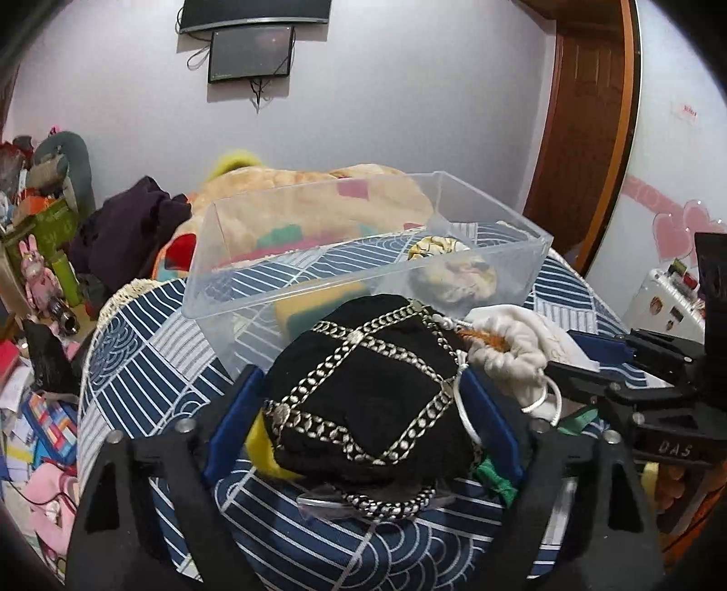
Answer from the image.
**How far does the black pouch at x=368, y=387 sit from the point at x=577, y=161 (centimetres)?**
227.7 centimetres

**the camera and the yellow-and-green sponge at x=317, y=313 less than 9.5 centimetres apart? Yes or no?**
no

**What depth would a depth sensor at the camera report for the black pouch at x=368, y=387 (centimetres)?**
10.1 centimetres

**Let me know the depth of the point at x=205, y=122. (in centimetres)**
103.0 centimetres

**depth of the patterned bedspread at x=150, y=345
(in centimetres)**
18.5 centimetres

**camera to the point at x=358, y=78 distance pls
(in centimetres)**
116.0 centimetres

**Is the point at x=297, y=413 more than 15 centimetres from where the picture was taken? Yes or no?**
no

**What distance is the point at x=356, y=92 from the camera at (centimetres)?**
120.8 centimetres

